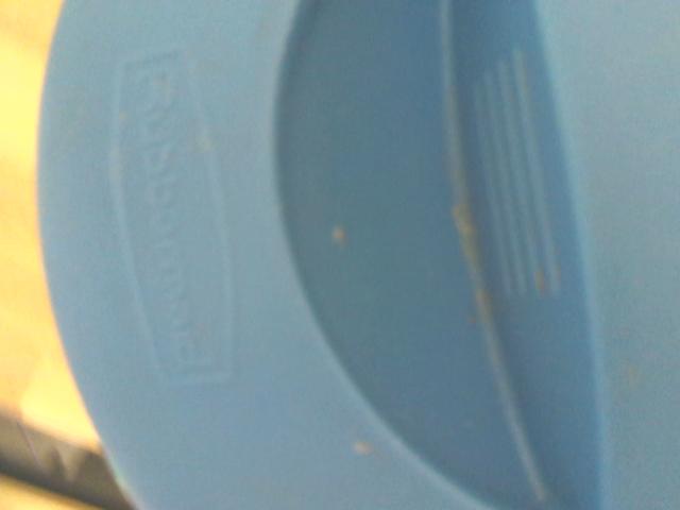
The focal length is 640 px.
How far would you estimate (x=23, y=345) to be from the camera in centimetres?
40.4

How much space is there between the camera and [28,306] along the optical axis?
0.40m

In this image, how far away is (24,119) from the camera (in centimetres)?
37.6

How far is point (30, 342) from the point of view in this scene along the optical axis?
1.325 feet

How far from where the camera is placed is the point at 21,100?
374 mm

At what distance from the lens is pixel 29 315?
40.0cm
